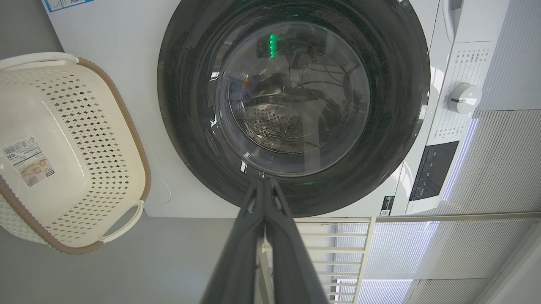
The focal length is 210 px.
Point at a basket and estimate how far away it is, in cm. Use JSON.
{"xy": [126, 123], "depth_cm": 39.4}
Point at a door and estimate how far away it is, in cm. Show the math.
Pixel: (190, 105)
Edge pixels: (161, 108), (420, 108)
Size in pixels = 420 - 161 = 259 px
True size: about 42.3 cm
Depth = focal length * true size / size in pixels = 210 * 42.3 / 259 = 34.3 cm
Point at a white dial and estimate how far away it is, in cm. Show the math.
Pixel: (463, 97)
Edge pixels: (459, 113), (469, 83)
Size in pixels = sqrt((469 - 459)^2 + (113 - 83)^2) = 32 px
True size: about 4.8 cm
Depth = focal length * true size / size in pixels = 210 * 4.8 / 32 = 31.5 cm
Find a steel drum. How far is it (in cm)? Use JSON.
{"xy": [274, 127], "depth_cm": 41.7}
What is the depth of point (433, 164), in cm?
40.3
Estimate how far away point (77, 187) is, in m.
0.402
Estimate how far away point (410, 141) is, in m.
0.337
